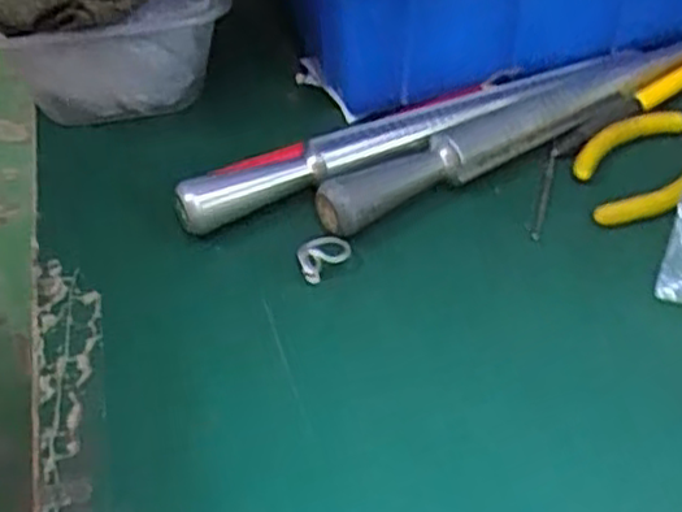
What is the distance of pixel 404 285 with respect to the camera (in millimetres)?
332

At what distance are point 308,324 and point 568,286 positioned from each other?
0.102 metres

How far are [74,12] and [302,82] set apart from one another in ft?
0.388

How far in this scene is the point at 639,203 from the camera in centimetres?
35.5

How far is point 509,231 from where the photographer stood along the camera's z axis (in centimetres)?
34.4

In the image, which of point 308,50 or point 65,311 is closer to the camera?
point 65,311

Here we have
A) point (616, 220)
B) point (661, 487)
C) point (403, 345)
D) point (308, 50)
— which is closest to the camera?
point (661, 487)

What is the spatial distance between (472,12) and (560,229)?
0.100 metres

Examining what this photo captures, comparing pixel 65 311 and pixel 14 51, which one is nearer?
pixel 65 311

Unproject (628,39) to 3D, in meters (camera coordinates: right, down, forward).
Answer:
(0.138, -0.104, 0.409)

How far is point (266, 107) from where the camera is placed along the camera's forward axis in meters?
0.424

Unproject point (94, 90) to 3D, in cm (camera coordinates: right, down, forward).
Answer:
(-11.3, -7.6, 38.7)

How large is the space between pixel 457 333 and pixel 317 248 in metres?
0.064

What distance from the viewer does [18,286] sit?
1.295m

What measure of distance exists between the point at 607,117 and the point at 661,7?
0.064 m

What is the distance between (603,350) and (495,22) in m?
0.151

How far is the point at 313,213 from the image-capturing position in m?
0.345

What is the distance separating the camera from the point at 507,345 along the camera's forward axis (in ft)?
1.027

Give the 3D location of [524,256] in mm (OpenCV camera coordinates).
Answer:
(73, 0, 338)

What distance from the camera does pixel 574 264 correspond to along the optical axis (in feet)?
1.121

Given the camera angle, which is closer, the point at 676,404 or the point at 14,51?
the point at 676,404

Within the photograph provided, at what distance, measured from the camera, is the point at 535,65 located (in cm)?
39.7

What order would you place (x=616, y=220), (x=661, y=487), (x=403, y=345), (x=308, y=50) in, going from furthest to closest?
(x=308, y=50), (x=616, y=220), (x=403, y=345), (x=661, y=487)
